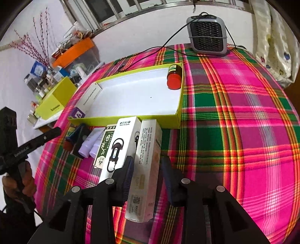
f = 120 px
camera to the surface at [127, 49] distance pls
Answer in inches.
23.6in
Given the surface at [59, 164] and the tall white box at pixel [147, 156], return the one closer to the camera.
The tall white box at pixel [147, 156]
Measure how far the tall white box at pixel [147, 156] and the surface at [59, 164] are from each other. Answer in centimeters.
25.6cm
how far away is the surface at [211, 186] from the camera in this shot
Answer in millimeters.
110mm
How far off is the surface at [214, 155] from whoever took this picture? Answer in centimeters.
12.9cm
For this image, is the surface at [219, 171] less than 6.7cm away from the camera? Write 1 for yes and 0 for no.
0
